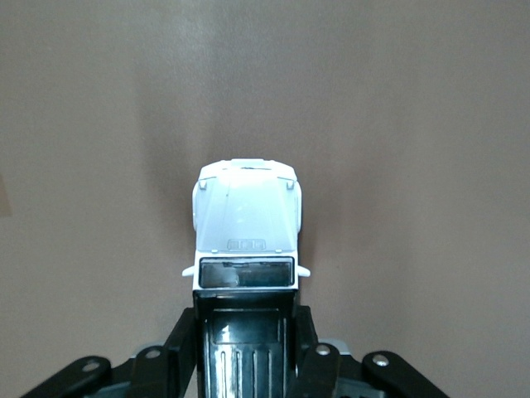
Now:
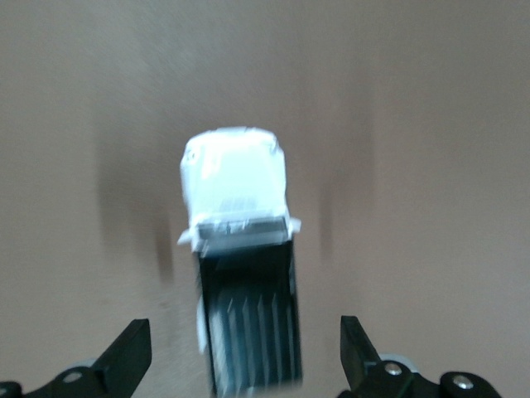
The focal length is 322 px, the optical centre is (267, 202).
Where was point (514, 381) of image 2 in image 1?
out of view
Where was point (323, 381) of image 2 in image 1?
out of view
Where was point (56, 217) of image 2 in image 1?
out of view
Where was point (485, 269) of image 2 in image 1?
out of view
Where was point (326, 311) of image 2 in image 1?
out of view
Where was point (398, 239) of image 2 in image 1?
out of view
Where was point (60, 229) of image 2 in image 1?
out of view
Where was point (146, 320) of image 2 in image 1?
on the gripper
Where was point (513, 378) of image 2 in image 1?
out of view
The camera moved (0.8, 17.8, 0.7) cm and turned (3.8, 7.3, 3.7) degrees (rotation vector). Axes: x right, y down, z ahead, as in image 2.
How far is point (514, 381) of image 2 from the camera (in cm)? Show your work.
In image 1: out of view, so can't triangulate
Depth by eye ≈ 22.8 cm
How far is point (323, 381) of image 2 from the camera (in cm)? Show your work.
In image 1: out of view, so can't triangulate
Depth by eye ≈ 20.4 cm
